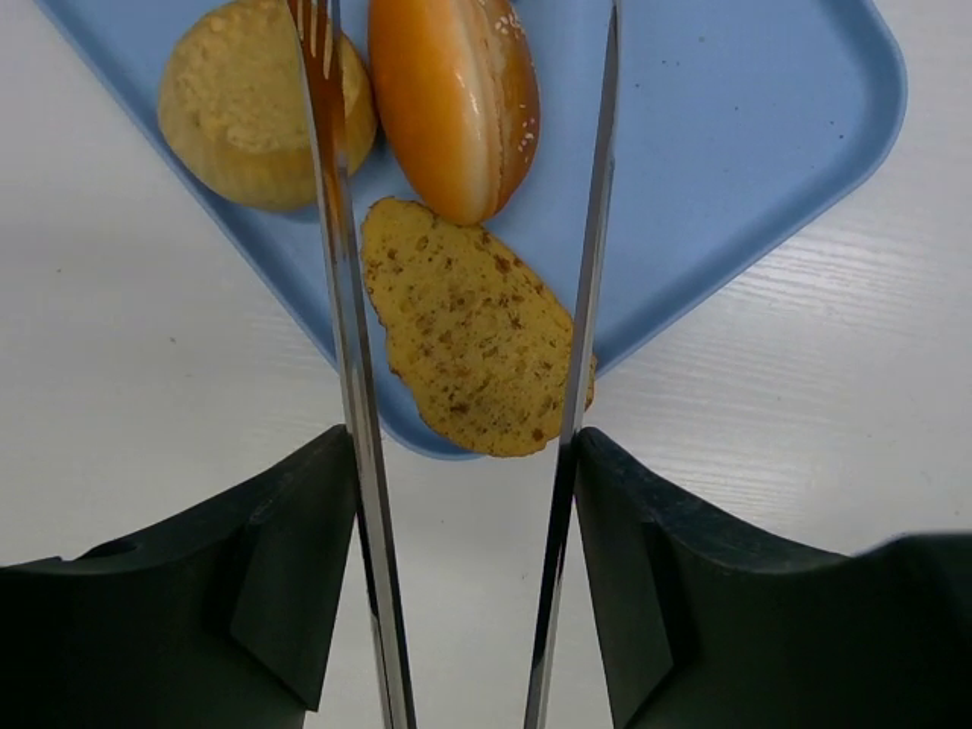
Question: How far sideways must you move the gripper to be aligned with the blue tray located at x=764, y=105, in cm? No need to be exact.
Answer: For the blue tray located at x=764, y=105: 10 centimetres right.

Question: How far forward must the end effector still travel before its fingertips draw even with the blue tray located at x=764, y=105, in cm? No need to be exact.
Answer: 12 centimetres forward.

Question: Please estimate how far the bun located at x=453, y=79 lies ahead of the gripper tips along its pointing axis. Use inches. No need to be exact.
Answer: Estimated 3 inches.

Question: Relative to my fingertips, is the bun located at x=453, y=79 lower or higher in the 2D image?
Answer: In the 2D image, the bun located at x=453, y=79 appears higher than the fingertips.

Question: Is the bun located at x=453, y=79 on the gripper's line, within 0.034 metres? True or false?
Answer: false

